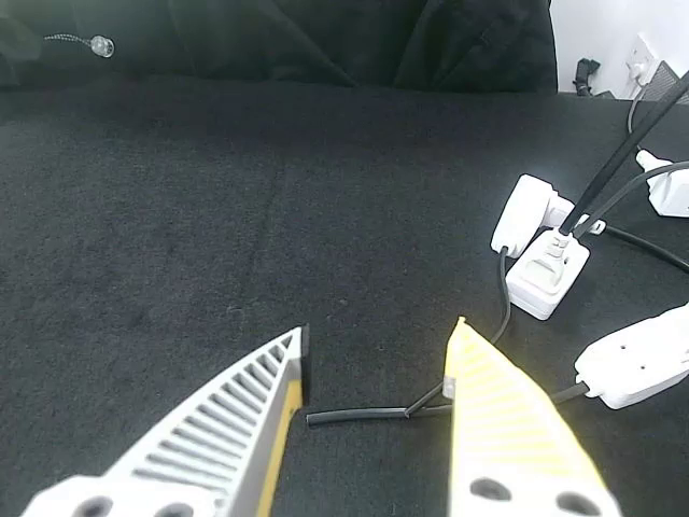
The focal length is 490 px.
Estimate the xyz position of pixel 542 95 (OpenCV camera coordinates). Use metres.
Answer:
(0.182, -0.136, 0.427)

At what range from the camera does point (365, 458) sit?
0.710 feet

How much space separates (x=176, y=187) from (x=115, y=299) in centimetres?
9.5

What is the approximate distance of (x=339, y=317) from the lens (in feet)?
0.869

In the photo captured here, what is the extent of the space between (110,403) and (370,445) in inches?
4.80

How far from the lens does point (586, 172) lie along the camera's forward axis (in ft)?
1.167

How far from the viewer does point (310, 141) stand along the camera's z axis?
1.226 feet

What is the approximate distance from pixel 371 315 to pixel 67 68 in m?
0.366

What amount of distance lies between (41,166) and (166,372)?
20.0 cm

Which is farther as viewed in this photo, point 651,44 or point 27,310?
point 651,44

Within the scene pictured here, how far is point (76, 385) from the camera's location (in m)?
0.234

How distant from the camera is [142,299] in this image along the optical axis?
26.9 centimetres

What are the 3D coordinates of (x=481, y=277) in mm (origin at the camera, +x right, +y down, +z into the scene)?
(88, 15, 287)

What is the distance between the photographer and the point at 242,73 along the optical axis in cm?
45.0

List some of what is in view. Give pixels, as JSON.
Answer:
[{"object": "loose wire", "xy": [366, 415]}]

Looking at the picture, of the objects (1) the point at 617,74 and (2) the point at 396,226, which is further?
(1) the point at 617,74

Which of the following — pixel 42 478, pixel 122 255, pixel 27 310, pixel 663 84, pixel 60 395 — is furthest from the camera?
pixel 663 84

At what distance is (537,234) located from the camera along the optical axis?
1.012 feet
